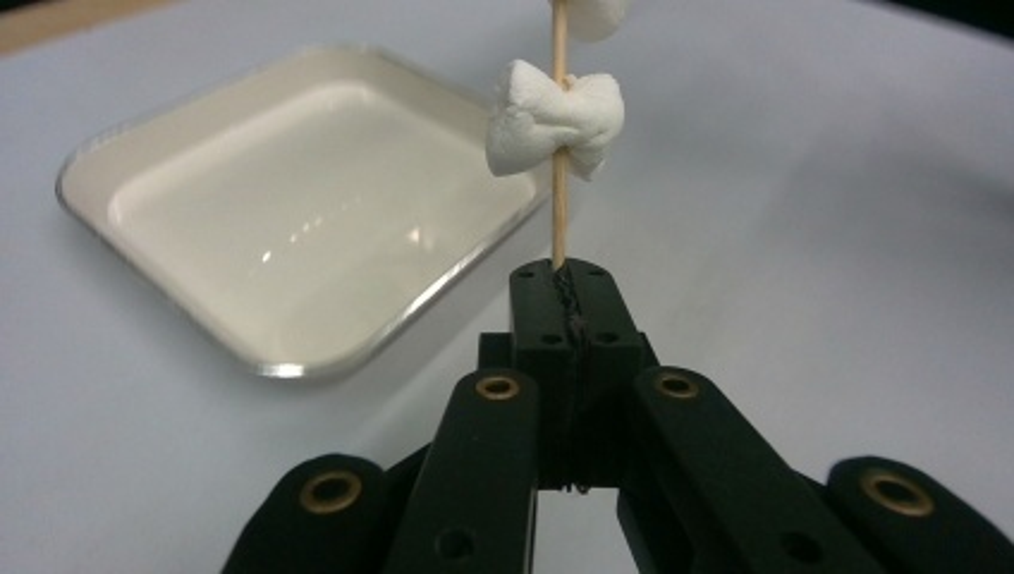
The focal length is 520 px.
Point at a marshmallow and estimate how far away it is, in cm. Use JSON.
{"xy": [546, 118], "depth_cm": 10.7}
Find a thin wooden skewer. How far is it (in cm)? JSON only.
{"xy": [560, 159], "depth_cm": 12.2}
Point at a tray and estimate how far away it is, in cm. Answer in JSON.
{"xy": [300, 202], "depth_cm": 21.2}
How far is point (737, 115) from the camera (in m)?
0.279
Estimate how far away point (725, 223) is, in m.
0.225
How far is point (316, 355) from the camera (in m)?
0.169
